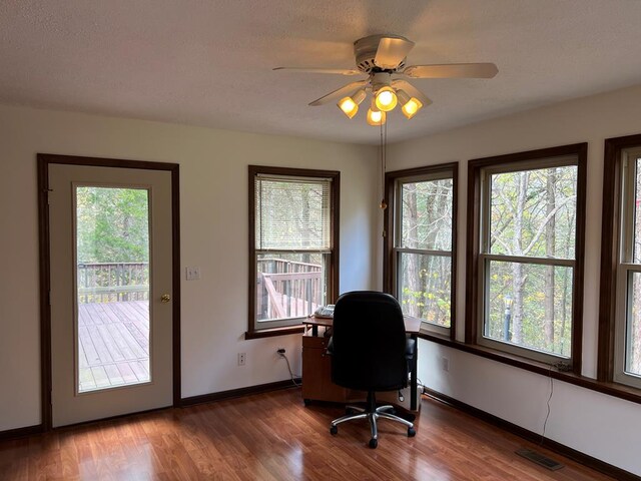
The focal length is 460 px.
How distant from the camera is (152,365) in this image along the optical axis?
368 centimetres

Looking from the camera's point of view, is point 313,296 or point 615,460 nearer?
point 615,460

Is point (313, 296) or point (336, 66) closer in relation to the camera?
point (336, 66)

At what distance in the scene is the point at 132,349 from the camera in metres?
3.61

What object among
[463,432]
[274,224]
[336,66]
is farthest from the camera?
[274,224]

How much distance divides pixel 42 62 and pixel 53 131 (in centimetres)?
113

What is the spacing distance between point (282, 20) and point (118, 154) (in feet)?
7.21

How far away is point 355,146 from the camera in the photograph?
4613 mm

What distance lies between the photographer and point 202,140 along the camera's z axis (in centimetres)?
384

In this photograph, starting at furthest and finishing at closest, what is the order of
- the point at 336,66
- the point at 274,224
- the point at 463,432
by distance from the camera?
the point at 274,224
the point at 463,432
the point at 336,66

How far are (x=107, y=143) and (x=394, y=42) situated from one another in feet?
8.47

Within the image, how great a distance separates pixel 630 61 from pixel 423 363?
2872 millimetres

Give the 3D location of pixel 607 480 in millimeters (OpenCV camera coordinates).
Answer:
(1713, 1432, 2719)

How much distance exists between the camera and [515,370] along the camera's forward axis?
11.0 ft

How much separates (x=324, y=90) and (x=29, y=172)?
85.0 inches

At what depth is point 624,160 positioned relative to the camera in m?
2.78

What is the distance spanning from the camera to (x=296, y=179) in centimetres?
434

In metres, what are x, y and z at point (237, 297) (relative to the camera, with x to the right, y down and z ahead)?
(-0.73, 0.50, 4.05)

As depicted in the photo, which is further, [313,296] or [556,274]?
[313,296]

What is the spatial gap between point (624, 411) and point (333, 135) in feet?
9.84

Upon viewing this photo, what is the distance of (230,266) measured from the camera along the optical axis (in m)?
4.01

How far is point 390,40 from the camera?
1.69 meters

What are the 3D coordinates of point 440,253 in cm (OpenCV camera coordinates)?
(108, 11, 411)
